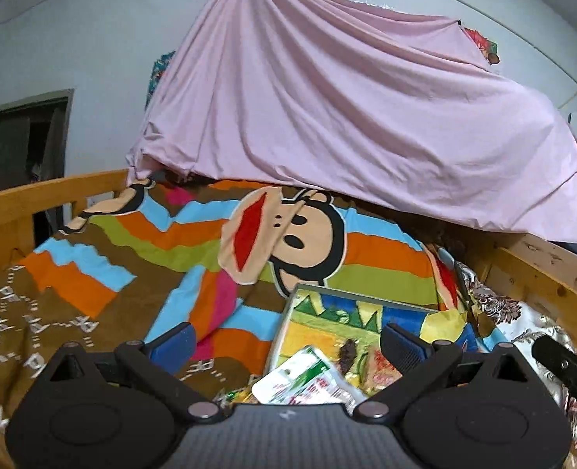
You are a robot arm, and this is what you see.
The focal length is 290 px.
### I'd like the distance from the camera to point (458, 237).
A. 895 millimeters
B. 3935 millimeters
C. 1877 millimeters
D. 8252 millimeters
A.

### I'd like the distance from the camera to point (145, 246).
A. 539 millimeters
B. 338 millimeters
A.

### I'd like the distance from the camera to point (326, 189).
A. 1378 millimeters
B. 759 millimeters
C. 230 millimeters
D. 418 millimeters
B.

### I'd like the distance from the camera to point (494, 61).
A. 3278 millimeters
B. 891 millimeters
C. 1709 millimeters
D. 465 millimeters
B.

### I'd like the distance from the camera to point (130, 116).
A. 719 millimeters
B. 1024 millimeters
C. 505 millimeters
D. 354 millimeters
B.

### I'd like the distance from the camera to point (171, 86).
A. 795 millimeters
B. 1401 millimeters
A.

